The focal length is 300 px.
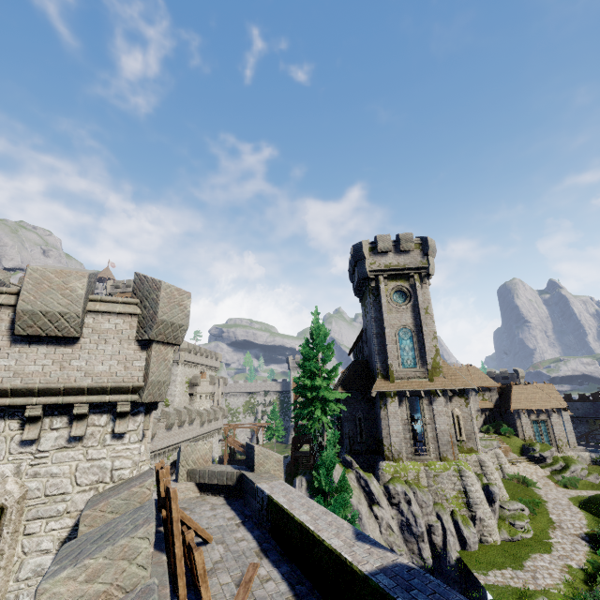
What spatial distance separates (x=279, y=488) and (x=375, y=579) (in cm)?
543

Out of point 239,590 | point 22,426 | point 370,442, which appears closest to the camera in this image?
point 239,590

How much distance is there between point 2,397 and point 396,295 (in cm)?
2764

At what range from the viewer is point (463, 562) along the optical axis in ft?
68.3

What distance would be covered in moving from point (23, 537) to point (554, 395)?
5870 cm

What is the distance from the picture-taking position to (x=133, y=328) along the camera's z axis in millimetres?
9008

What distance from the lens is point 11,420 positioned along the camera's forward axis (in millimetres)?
7691

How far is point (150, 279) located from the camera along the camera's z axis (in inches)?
370

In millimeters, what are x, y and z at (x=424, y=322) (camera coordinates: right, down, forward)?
(11393, 2021, 27516)

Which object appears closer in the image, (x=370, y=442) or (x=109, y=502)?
(x=109, y=502)

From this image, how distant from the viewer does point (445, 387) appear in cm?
2580

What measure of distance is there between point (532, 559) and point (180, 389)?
5164 centimetres

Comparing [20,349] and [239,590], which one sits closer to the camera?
[239,590]

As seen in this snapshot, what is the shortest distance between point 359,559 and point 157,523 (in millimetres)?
4995

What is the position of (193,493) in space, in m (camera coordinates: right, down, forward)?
(-4.44, 8.08, 12.52)

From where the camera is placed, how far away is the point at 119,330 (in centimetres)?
884

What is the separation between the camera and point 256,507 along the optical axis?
1012cm

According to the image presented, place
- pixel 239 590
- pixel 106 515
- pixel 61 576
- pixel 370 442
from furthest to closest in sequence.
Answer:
pixel 370 442 → pixel 106 515 → pixel 239 590 → pixel 61 576

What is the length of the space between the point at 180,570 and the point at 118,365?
5.25m

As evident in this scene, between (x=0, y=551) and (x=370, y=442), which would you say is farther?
(x=370, y=442)

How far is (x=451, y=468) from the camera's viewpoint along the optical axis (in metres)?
24.0

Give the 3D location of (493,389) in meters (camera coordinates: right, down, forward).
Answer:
(28.98, 13.40, 44.91)

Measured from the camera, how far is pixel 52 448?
25.8 ft
